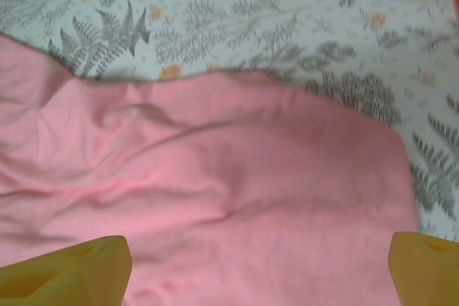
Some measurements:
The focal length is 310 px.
<question>Robot self-check: advance 8.1 cm in gripper direction; still short of the pink cloth located at (258,198)? Return a boolean.</question>
<answer>true</answer>
